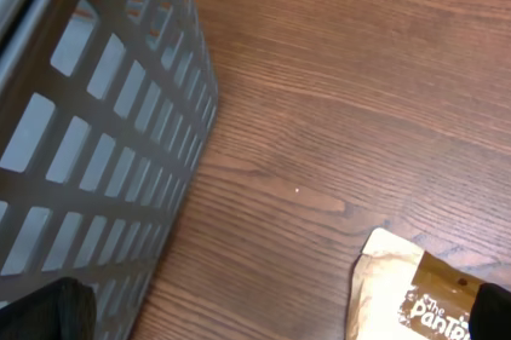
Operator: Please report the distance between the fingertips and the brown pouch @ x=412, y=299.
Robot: About 23.5 centimeters.
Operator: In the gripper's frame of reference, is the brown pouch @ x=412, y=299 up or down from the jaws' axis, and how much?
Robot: Down: 15.0 centimeters.
